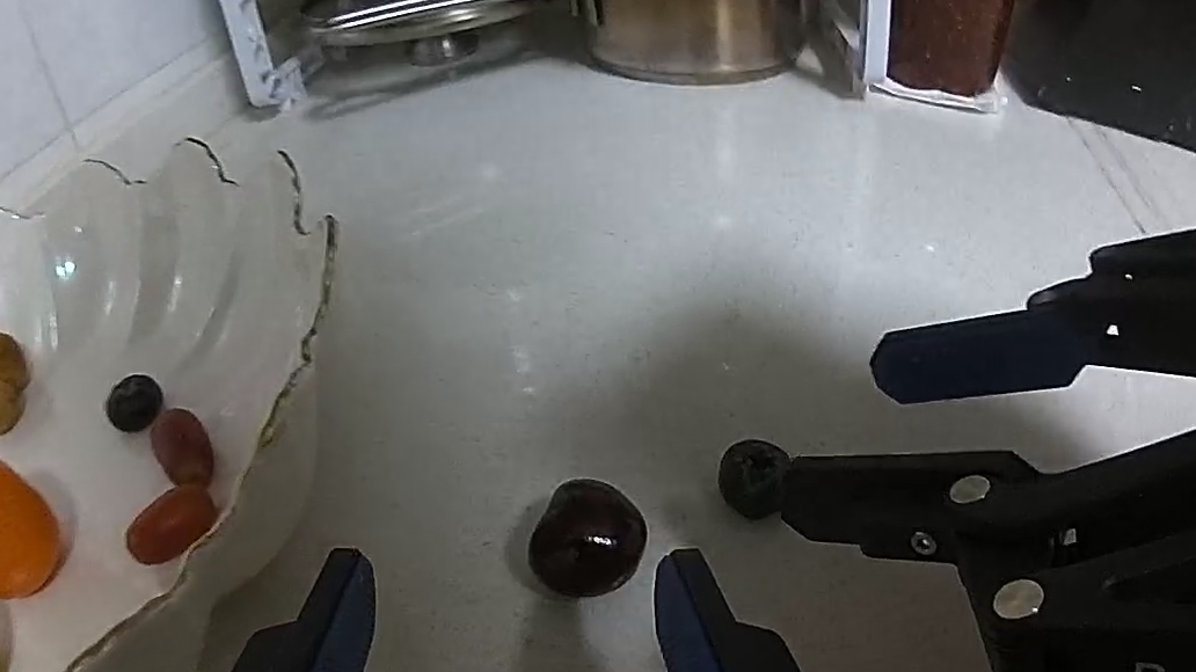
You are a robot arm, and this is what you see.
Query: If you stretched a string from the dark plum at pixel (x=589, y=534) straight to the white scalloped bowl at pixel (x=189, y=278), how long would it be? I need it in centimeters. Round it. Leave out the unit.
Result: 18
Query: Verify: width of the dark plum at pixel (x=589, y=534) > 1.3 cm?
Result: yes
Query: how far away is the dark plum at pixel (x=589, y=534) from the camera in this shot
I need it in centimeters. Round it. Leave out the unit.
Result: 16
